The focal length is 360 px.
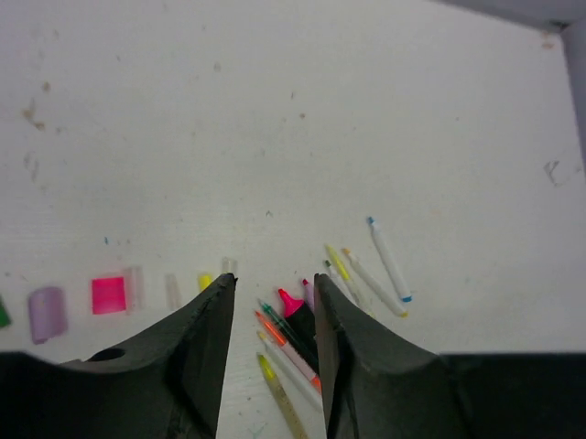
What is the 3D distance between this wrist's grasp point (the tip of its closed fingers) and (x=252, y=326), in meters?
0.232

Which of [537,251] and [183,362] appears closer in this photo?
[183,362]

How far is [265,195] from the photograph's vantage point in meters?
0.387

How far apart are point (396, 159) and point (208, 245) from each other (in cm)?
26.2

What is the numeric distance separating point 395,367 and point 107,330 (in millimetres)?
322

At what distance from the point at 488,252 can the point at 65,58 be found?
1.812 ft

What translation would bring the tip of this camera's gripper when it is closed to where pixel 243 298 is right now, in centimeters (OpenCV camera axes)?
(-4.8, 5.3, 21.4)

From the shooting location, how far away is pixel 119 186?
0.334m

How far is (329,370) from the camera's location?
0.113m

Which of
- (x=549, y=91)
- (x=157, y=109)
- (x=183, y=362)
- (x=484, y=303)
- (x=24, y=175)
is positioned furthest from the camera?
(x=549, y=91)

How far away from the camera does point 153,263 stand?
335mm

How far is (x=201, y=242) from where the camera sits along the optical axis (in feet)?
1.165

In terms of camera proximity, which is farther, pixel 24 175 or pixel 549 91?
pixel 549 91

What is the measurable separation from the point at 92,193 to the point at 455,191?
0.439 m

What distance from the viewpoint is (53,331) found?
287 millimetres

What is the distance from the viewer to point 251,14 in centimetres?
41.3

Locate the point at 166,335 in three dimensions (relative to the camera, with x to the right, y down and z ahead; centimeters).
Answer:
(-3.2, 2.7, 8.5)

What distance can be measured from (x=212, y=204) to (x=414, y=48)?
0.367 m

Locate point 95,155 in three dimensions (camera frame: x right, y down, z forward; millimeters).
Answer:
(-189, -62, 330)

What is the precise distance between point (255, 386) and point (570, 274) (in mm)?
526

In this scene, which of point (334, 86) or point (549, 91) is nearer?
point (334, 86)

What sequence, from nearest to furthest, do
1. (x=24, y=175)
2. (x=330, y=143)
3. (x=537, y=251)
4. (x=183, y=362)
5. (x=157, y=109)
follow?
1. (x=183, y=362)
2. (x=24, y=175)
3. (x=157, y=109)
4. (x=330, y=143)
5. (x=537, y=251)

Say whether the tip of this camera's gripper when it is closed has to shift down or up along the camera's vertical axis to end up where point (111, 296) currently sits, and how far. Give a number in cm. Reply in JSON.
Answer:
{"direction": "down", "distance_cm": 4.1}

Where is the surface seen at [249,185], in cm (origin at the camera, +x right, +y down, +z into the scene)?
(-5.2, -4.0, 38.2)

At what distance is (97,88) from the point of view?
339 millimetres

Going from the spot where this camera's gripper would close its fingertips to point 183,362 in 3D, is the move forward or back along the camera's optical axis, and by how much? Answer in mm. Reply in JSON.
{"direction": "back", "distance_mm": 73}

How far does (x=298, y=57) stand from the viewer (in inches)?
16.88
